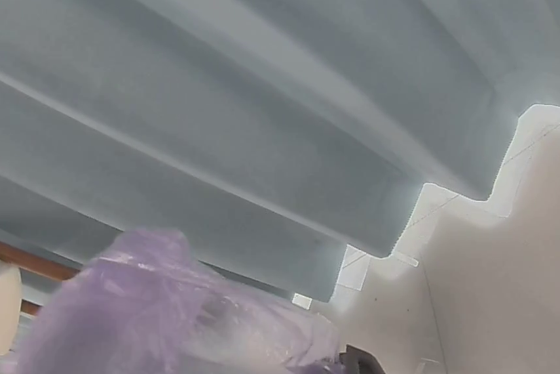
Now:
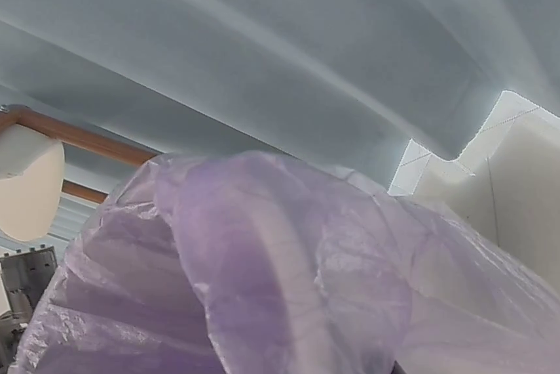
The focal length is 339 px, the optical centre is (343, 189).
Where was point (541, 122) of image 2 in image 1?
[465, 206]
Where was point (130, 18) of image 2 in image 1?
[70, 155]
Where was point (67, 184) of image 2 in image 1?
[25, 304]
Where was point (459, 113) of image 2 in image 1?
[384, 212]
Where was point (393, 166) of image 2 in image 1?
[335, 269]
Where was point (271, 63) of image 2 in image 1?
[199, 188]
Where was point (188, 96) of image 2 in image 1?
[127, 223]
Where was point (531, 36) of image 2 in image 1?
[423, 134]
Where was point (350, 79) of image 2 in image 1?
[269, 197]
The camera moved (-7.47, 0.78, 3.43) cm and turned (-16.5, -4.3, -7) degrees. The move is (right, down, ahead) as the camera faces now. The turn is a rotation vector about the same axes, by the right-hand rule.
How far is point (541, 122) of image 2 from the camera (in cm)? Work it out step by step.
Same point in image 1: (465, 206)
Lens distortion: too large to triangulate
Estimated depth ≈ 52.3 cm
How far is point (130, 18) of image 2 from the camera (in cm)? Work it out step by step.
Same point in image 1: (70, 155)
Lens distortion: too large to triangulate
Estimated depth ≈ 36.9 cm
